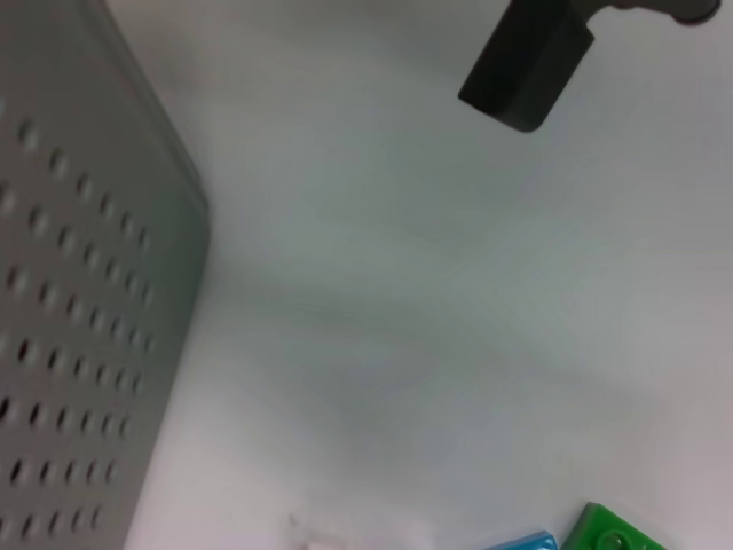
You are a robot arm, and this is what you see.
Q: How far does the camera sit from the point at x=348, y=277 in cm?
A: Approximately 20.9 cm.
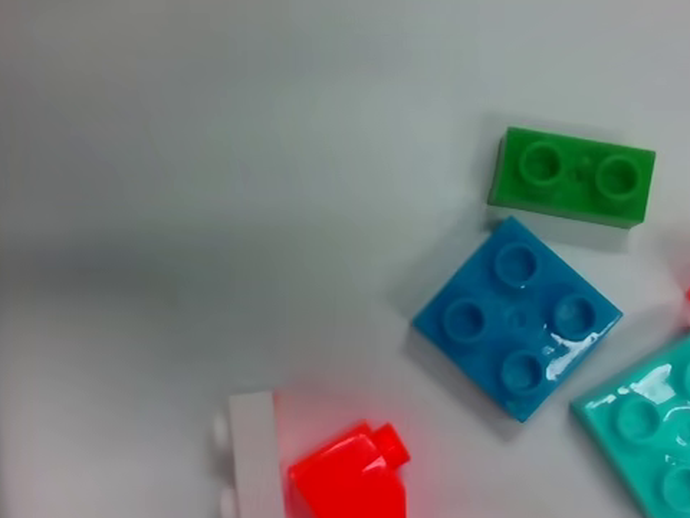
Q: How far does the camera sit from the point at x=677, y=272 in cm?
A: Approximately 19.2 cm.
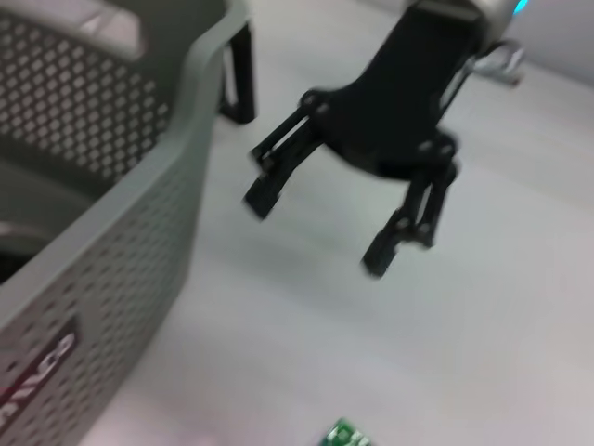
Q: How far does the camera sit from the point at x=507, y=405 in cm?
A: Approximately 36.6 cm.
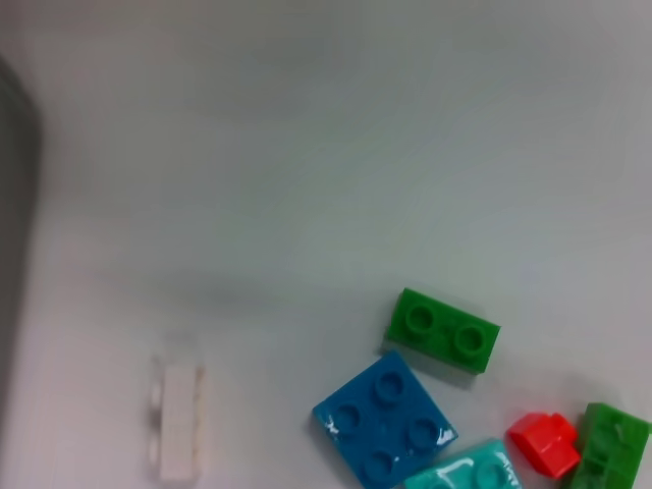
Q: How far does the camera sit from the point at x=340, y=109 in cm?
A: Approximately 21.4 cm.
